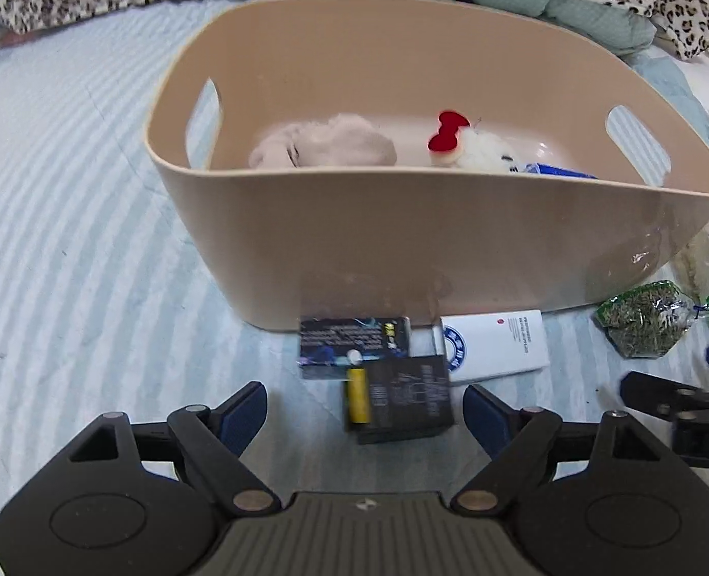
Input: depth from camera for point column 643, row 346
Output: 0.186 m.
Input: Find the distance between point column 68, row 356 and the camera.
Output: 0.169 m.
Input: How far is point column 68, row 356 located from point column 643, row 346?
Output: 0.342 m.
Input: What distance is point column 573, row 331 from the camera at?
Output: 0.205 m.
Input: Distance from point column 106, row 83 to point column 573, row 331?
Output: 0.487 m.
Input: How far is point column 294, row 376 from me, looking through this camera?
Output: 0.181 m.
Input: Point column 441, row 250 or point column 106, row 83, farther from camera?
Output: Point column 106, row 83.
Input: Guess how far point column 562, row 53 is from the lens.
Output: 0.234 m.
